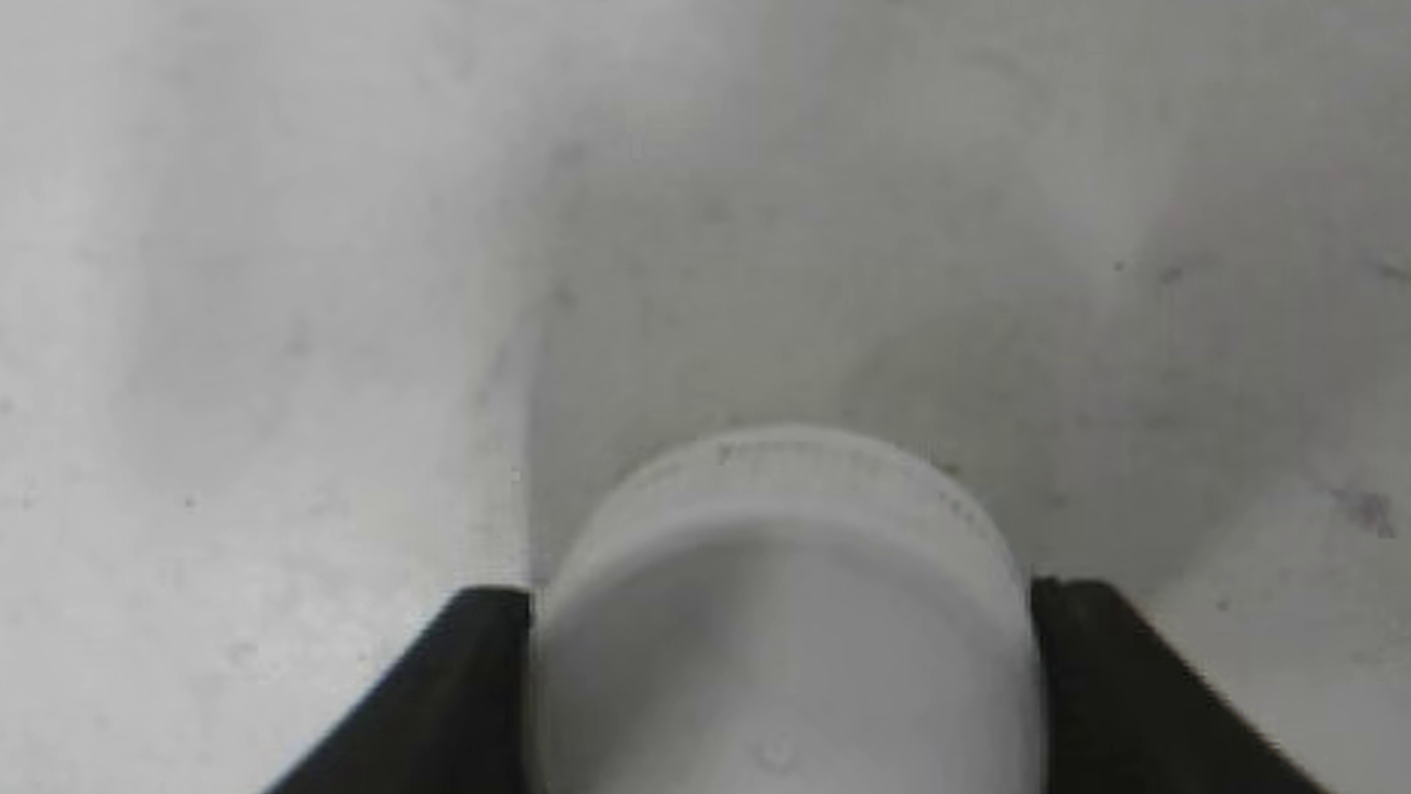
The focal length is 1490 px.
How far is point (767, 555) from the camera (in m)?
0.10
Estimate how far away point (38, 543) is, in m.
0.13
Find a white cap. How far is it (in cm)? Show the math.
Position in the image: (783, 695)
Edges: (530, 692), (1038, 692)
Apparent span = 1038 - 530 = 508 px
Actual span ≈ 3.7 cm
Depth = focal length * actual span / apparent span = 1490 * 3.7 / 508 = 10.9 cm
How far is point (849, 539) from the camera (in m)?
0.10
